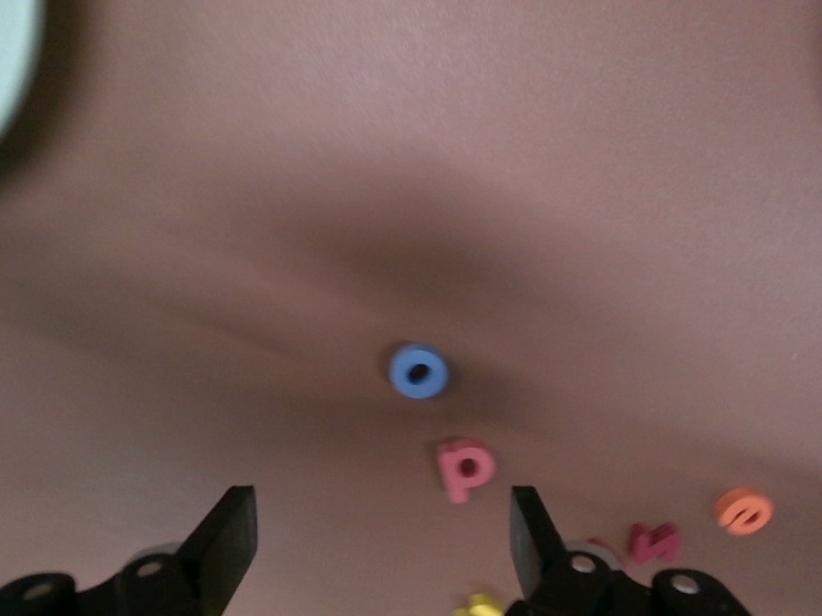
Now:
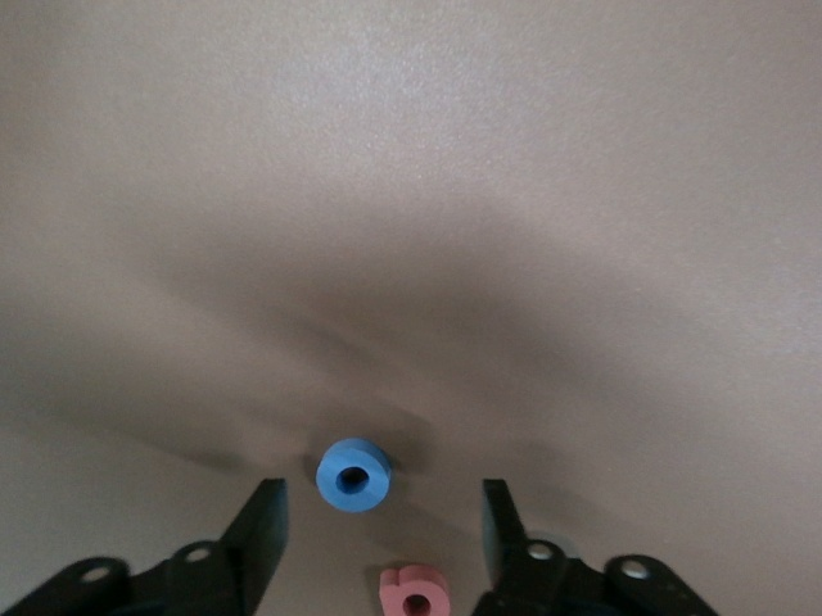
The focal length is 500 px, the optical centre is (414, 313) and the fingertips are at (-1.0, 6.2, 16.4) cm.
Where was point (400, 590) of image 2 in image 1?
[455, 456]
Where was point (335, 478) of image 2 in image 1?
[404, 372]
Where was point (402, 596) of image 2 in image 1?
[457, 459]
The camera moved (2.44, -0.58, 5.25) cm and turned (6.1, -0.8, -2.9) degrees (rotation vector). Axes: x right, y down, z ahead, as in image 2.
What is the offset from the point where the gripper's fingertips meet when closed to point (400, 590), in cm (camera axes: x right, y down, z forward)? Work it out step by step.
Same point in image 1: (455, 456)
Lens distortion: small
With the camera's turn undone = (455, 456) rotated by (-6.1, 0.8, 2.9) degrees = (455, 518)
Parallax in y = 518 − 590 = -72 px
Pixels from centre = 518 − 313 = 205 px
Depth = (focal length × move down − pixels from centre × move ahead) ÷ parallax = (500 × (-0.58) − 205 × 5.25) ÷ (-72) = (-290 − 1076.25) ÷ (-72) = -1366.25 ÷ (-72) = 19.0 cm
Right of the camera ≈ -0.6 cm
Down from the camera ≈ 10.7 cm
Offset = (right, down, depth) − fingertips = (-0.6, 10.7, 19.0) − (-1.0, 6.2, 16.4) = (0.4, 4.5, 2.6) cm
Between the fingers? no
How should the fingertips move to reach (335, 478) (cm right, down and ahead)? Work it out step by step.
Same point in image 1: (404, 372)
Lens distortion: small
With the camera's turn undone = (404, 372) rotated by (-6.1, 0.8, 2.9) degrees = (406, 426)
Parallax in x = 406 − 335 = 71 px
Pixels from centre = 406 − 414 = -8 px
Depth = (focal length × move right − pixels from centre × move ahead) ÷ parallax = (500 × 2.44 − (-8) × 5.25) ÷ 71 = (1220 − (-42)) ÷ 71 = 1262 ÷ 71 = 17.8 cm
Right of the camera = (x − centre x) × depth ÷ focal length = (335 − 414) × 17.8 ÷ 500 = -2.8 cm
Down from the camera = (y − centre y) × depth ÷ focal length = (478 − 313) × 17.8 ÷ 500 = 5.9 cm
Offset = (right, down, depth) − fingertips = (-2.8, 5.9, 17.8) − (-1.0, 6.2, 16.4) = (-1.8, -0.3, 1.4) cm
Between the fingers? maybe
